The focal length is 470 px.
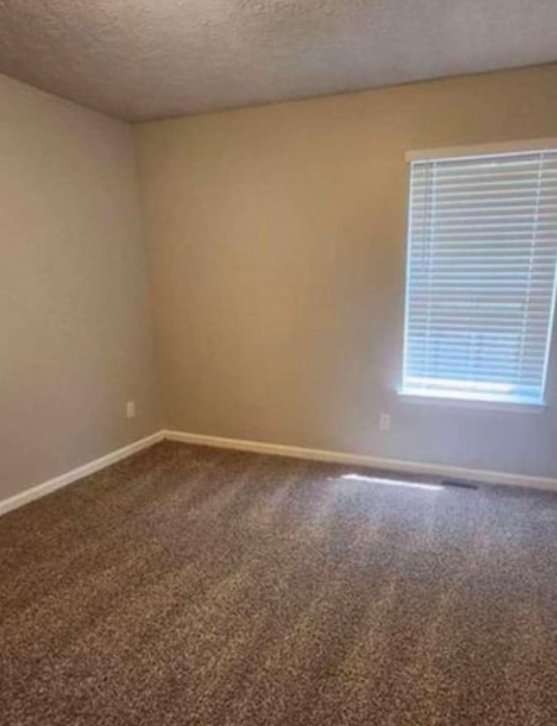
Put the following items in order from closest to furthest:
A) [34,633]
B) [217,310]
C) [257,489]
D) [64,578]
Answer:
[34,633] → [64,578] → [257,489] → [217,310]

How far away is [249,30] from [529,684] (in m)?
2.87

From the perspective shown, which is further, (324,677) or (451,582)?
(451,582)

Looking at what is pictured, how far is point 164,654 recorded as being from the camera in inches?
64.7

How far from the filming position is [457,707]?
4.36 ft

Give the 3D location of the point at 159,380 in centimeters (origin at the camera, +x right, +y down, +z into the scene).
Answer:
(-96, 18, 402)

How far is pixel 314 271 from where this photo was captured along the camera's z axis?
3287mm

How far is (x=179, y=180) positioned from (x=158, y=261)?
603 millimetres

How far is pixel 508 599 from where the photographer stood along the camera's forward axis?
182cm

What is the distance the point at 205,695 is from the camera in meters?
1.45

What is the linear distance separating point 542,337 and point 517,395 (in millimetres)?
389

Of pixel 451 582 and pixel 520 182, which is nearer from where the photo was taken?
pixel 451 582

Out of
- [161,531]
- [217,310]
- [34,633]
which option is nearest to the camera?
[34,633]

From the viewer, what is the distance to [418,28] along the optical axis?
2242 mm

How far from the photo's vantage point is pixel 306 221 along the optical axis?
3.27m

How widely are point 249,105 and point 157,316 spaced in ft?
5.38

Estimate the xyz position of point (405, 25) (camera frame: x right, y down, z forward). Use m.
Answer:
(0.58, -1.46, 2.22)

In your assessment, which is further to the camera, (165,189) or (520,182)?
(165,189)

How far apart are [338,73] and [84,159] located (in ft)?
5.60

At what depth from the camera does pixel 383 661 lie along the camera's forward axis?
60.7 inches

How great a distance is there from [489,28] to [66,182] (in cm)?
250

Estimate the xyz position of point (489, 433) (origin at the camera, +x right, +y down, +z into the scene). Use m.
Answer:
(1.39, 0.48, 2.93)

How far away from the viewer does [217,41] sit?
2.42 meters
